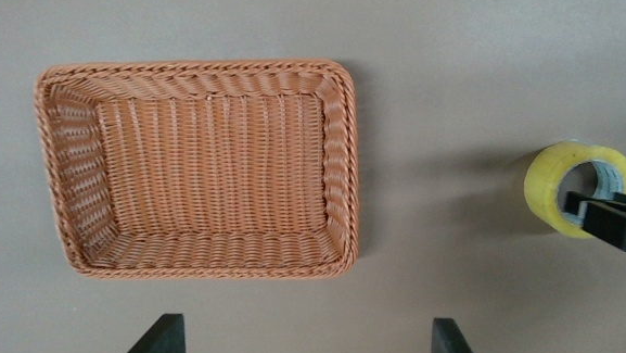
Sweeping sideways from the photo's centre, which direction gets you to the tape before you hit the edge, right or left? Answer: right
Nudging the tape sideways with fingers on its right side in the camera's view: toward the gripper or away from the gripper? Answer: toward the gripper
